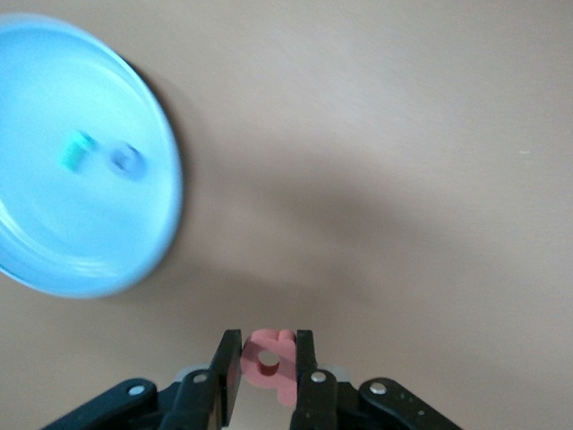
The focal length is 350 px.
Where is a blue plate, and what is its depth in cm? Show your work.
Pixel: (92, 183)
Opposite edges: (91, 36), (91, 296)
Span in pixels = 296 - 36 = 260 px
True span ~ 18.9 cm
Distance = focal length * true span / span in pixels = 350 * 18.9 / 260 = 25.4 cm
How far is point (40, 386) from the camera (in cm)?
33.4
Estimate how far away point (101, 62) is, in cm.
24.2
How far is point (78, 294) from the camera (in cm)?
27.1
